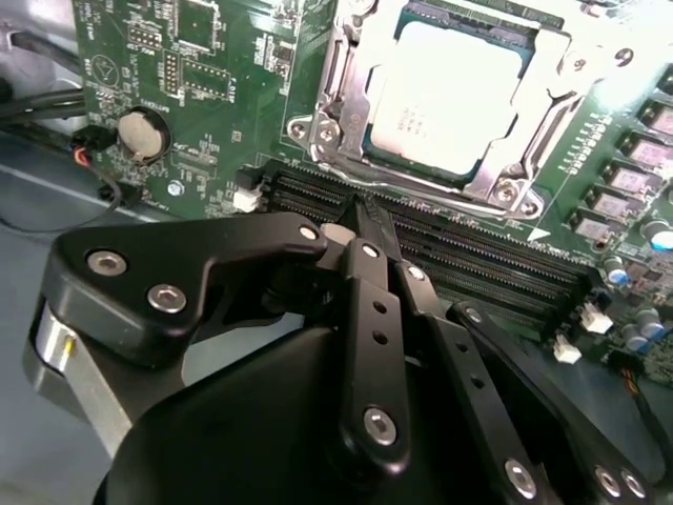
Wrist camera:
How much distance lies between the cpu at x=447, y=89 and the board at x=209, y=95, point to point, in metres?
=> 0.093
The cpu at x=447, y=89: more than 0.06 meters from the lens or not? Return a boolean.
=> True
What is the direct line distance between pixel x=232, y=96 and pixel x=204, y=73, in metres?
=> 0.014
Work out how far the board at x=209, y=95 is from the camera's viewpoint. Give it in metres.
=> 0.167
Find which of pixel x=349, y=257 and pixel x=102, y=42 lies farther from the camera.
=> pixel x=102, y=42
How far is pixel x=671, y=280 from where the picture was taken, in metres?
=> 0.164
